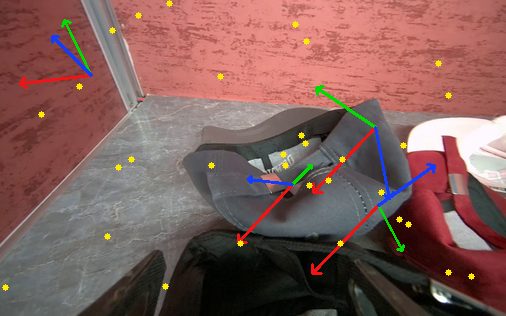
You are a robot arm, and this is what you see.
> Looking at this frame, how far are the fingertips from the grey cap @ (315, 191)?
~5.6 cm
